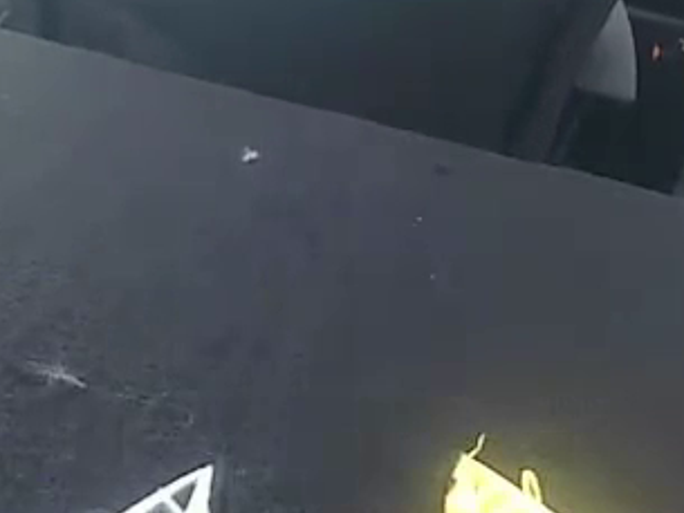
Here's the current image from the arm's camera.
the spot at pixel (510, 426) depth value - 31.0 centimeters
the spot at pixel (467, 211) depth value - 41.3 centimeters
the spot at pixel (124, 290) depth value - 33.8 centimeters
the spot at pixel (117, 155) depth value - 41.0 centimeters
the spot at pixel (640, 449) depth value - 30.9 centimeters
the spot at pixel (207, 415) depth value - 29.5 centimeters
